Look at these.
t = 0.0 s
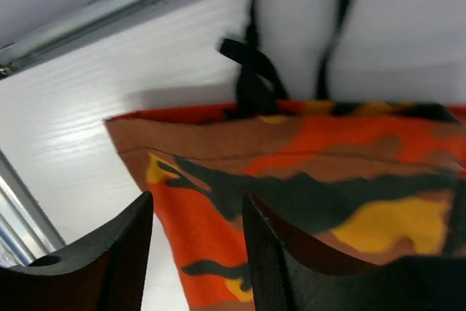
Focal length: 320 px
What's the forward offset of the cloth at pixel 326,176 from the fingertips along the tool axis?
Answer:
around 1.8 centimeters
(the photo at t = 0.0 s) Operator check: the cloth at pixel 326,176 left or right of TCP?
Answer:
right
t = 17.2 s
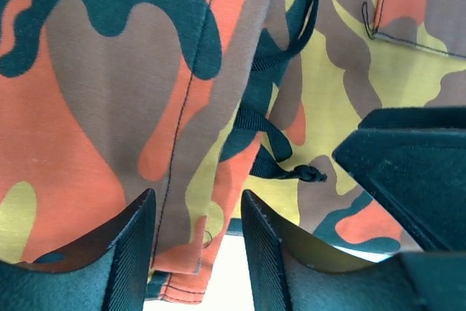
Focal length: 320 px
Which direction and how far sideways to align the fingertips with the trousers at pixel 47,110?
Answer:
left 6.0 centimeters
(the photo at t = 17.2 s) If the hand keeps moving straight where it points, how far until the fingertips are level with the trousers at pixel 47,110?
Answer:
around 1.8 centimeters
